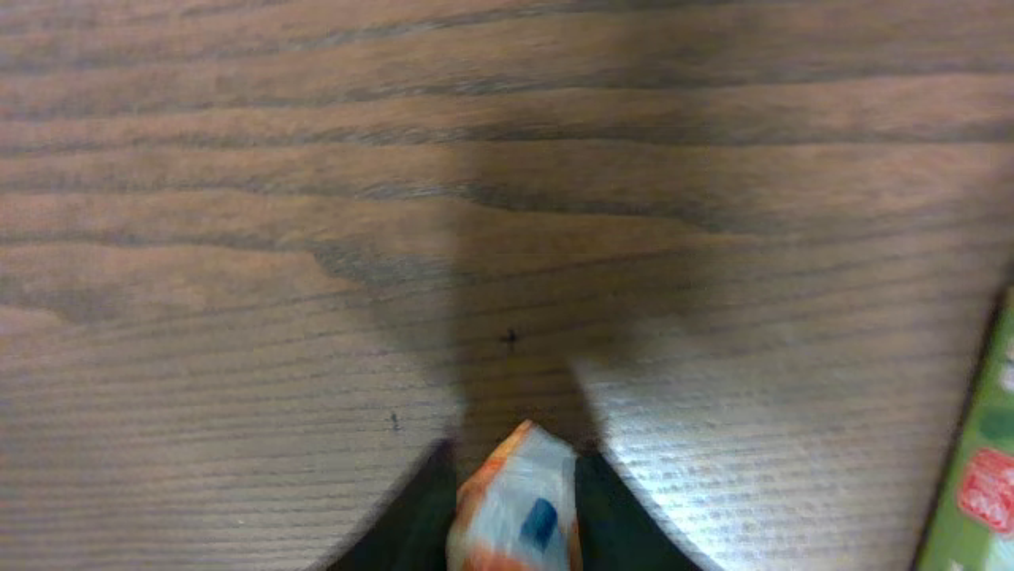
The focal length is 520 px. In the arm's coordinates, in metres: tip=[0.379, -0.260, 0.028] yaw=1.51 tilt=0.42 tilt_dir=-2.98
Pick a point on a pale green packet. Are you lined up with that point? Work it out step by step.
Pale green packet: at (970, 540)
Spot straight below the gripper: (520, 415)
Offset right in the picture ≈ 0.100 m
Offset up in the picture ≈ -0.022 m
Picture right, in the arm's axes = (cos(yaw), sin(yaw)) = (cos(1.51), sin(1.51)) = (0.061, 0.998)
Picture up, in the arm's axes = (-sin(yaw), cos(yaw)) = (-0.998, 0.061)
Move = offset right × picture right + offset up × picture up = 0.100 × (0.061, 0.998) + (-0.022) × (-0.998, 0.061) = (0.028, 0.098) m
New position = tip + move = (0.379, -0.260) + (0.028, 0.098) = (0.407, -0.162) m
Length of the move = √(0.028² + 0.098²) = 0.102 m
Lined up (within 0.02 m)? 0.102 ≥ 0.02, so no
